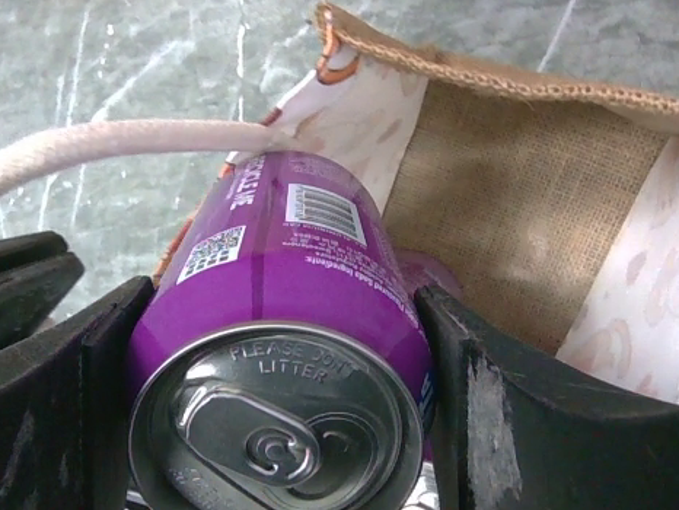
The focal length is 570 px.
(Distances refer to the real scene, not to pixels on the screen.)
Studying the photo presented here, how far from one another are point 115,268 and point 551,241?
0.29 m

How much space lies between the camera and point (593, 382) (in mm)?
87

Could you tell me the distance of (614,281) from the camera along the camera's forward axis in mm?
268

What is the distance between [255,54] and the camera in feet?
1.11

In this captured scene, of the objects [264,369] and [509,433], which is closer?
[509,433]

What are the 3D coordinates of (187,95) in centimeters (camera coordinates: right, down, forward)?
(-9.8, -10.3, 35.9)

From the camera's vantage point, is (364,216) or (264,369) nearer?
(264,369)

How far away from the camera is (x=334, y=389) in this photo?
0.345 ft

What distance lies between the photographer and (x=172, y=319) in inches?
4.22

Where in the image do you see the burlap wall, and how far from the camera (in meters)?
(504, 198), 0.302 meters

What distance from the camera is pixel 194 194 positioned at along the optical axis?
0.37 metres

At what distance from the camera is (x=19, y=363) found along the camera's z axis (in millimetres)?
86

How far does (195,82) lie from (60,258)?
19.3cm

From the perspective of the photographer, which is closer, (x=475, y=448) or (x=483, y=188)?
(x=475, y=448)

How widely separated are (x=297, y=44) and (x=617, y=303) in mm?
218

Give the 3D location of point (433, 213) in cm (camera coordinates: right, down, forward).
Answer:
(5.1, -2.3, 31.7)

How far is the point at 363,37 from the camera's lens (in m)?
0.18

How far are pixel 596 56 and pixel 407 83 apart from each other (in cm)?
10.7
